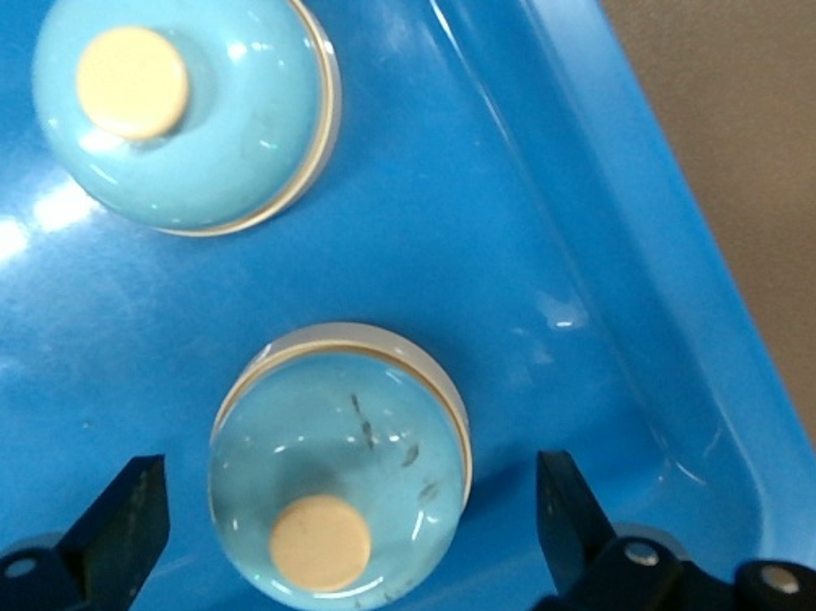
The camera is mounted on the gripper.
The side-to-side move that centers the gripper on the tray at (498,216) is 1.5 inches right.
